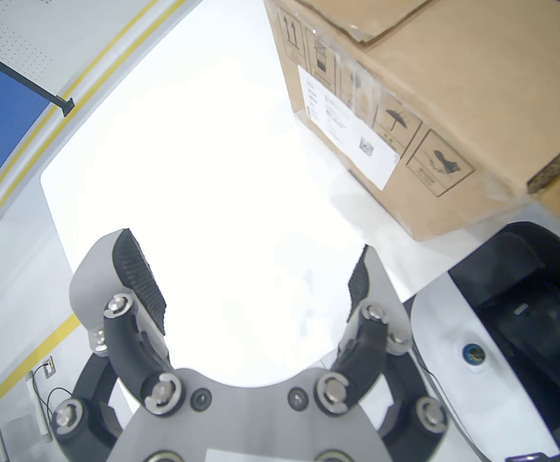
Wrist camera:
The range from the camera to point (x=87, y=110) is 166.9 cm.
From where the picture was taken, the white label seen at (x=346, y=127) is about 21.2 cm away.
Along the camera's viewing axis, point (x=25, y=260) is 154.2 cm out.
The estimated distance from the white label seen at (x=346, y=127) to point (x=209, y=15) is 39.4 cm.
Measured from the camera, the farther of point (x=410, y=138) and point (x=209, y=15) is point (x=209, y=15).
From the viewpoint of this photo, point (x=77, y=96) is 173.9 cm away.
